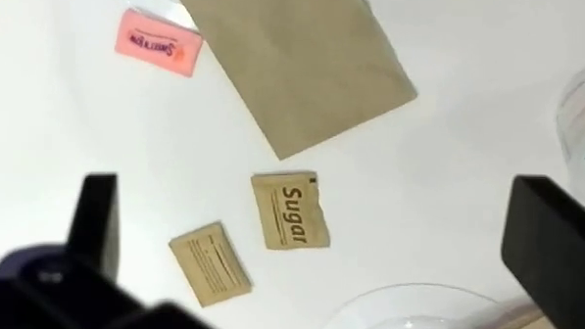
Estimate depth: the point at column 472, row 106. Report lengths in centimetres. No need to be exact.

50

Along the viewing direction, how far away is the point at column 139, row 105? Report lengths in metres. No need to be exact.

0.52

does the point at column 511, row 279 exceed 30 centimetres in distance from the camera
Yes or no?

yes

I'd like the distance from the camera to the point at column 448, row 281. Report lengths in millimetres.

555

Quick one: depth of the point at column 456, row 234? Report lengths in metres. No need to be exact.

0.54

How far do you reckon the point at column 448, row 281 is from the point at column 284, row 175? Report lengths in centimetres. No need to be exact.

14

